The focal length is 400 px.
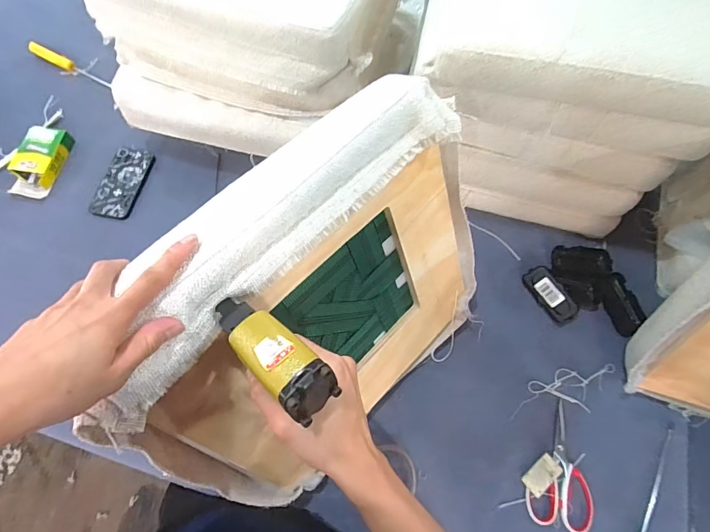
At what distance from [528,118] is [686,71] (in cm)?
18.0

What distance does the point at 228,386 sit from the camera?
0.43 meters

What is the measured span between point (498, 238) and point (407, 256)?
343 millimetres

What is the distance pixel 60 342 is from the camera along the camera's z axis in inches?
10.99

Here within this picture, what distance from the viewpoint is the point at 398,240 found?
0.53 m

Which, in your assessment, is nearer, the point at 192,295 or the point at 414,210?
the point at 192,295

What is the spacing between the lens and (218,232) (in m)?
0.36

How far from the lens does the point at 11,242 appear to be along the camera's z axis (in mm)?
785

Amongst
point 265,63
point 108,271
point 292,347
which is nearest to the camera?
point 292,347

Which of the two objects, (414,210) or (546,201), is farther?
(546,201)

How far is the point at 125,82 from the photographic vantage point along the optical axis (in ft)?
2.42

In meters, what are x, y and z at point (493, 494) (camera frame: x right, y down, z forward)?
(0.221, 0.365, 0.638)

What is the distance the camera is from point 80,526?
47.30 inches

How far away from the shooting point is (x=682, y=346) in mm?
610

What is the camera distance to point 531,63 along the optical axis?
48.9 centimetres

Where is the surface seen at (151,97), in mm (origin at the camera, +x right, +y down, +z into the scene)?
(-375, -312, 738)

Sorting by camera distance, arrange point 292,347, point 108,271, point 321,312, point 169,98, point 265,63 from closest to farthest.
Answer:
point 292,347, point 108,271, point 321,312, point 265,63, point 169,98

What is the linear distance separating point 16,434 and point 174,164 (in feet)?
2.29

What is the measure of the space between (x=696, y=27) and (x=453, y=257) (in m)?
0.40

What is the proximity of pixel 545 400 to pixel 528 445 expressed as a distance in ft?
0.28

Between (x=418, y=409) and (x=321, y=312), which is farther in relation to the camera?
(x=418, y=409)

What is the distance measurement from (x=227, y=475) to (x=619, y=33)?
72.2 centimetres

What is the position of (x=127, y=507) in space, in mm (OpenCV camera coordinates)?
(-717, 763, 1262)
